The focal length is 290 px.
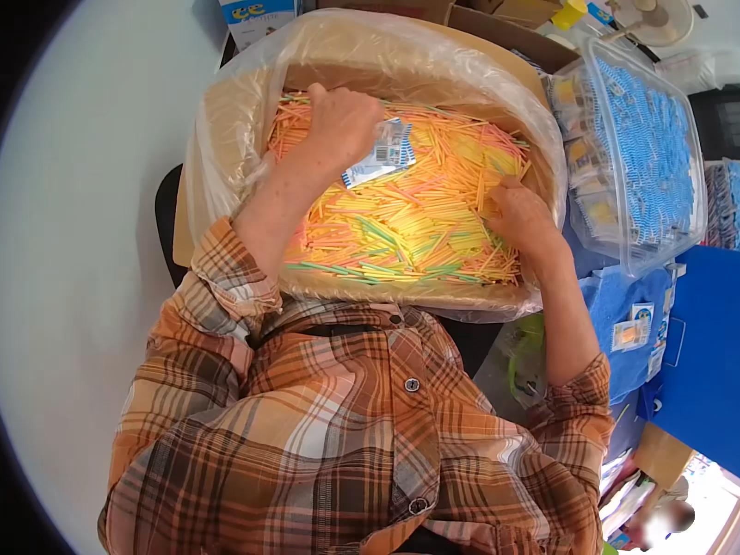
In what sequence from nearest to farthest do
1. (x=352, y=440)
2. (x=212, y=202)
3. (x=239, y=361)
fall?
1. (x=352, y=440)
2. (x=239, y=361)
3. (x=212, y=202)

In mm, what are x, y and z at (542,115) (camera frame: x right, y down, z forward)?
(209, -211, 269)

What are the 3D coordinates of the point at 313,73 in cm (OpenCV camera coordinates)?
(-7.8, -23.7, 26.8)

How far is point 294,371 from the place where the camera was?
20.4 cm

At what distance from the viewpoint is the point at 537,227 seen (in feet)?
0.92

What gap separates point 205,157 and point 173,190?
85 mm

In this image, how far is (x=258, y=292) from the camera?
238 millimetres

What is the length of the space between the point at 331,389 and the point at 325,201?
252 mm

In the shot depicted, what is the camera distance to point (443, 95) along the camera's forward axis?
0.29m

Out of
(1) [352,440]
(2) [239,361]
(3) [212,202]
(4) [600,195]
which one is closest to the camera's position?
(1) [352,440]

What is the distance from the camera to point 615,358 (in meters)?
0.43

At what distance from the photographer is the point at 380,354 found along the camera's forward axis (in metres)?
0.23

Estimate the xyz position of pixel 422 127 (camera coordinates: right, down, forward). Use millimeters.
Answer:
(69, -216, 364)

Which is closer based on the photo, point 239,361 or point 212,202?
point 239,361

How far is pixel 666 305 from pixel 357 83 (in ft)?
2.67

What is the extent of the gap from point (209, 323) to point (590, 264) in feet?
1.81

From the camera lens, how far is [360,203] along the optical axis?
36.6cm

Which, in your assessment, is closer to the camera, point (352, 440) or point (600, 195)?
point (352, 440)

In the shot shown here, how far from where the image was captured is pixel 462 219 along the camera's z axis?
0.39m

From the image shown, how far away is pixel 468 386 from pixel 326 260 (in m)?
0.22

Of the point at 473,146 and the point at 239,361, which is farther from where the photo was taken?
the point at 473,146

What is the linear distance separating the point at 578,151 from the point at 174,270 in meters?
0.59

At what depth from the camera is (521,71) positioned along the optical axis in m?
0.28
